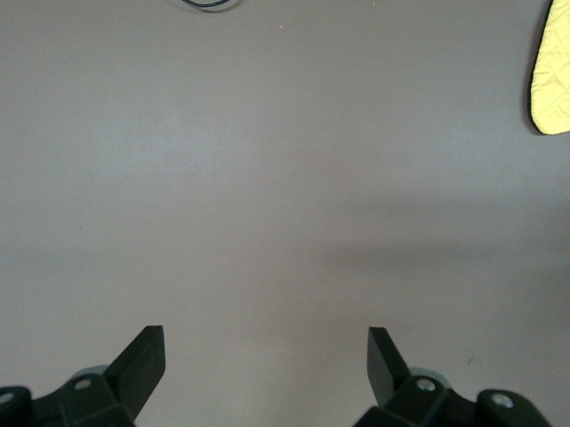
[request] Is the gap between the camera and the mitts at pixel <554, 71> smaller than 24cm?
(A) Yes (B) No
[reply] B
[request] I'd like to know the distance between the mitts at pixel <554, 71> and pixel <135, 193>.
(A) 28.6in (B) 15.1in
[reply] A
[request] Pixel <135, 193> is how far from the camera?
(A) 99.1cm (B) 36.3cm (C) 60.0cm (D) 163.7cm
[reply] C
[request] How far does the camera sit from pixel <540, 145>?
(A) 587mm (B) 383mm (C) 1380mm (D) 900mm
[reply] A
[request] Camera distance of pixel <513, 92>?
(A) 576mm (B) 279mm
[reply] A
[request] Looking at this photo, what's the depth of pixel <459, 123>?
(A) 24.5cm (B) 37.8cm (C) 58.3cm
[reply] C
